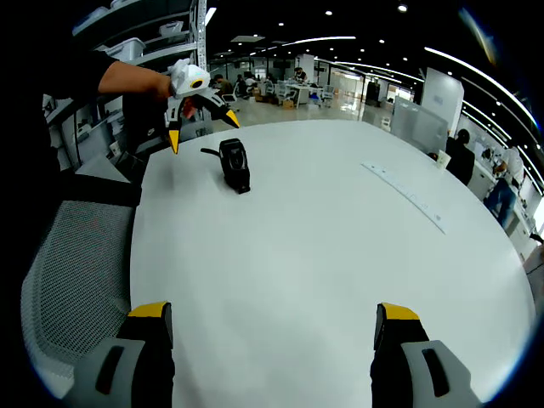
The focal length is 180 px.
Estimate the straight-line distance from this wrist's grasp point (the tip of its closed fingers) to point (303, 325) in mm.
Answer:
81

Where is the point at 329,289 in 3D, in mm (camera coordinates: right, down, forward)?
(68, 91, 204)

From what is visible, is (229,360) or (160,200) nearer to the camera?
(229,360)

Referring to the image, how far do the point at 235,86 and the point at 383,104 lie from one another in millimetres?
4678

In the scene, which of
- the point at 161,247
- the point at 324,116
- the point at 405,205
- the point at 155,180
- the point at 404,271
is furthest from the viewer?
the point at 324,116

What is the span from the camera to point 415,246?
244 mm

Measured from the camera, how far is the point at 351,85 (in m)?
4.188

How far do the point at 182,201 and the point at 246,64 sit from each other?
6.106 metres

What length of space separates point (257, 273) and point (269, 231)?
7.1cm

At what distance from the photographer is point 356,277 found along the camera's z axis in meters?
0.213

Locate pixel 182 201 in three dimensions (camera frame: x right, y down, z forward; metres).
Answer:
(-0.181, -0.029, 0.321)

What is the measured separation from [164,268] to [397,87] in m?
6.631

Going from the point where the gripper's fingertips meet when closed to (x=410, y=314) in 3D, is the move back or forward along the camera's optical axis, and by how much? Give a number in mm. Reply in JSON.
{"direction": "back", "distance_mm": 65}

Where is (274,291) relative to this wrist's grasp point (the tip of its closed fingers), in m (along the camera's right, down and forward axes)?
(-0.003, 0.028, 0.078)

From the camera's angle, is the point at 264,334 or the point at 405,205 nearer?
the point at 264,334

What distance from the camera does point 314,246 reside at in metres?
0.250

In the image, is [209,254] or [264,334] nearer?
[264,334]

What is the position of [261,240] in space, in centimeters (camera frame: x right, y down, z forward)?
(-1.9, 3.5, 25.7)

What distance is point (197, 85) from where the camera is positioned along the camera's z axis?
26.8 cm

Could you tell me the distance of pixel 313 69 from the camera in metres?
4.143

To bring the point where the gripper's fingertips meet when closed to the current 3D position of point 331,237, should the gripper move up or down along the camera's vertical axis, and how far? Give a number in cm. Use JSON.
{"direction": "up", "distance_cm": 3.0}

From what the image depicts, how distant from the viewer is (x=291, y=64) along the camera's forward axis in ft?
13.556

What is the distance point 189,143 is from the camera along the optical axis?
549mm

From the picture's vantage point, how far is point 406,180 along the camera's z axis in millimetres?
391

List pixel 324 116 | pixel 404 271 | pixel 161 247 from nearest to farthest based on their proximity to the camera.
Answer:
pixel 404 271 → pixel 161 247 → pixel 324 116

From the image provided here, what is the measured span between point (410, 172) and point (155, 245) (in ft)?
2.163

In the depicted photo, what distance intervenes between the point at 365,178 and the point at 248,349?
40.4 cm
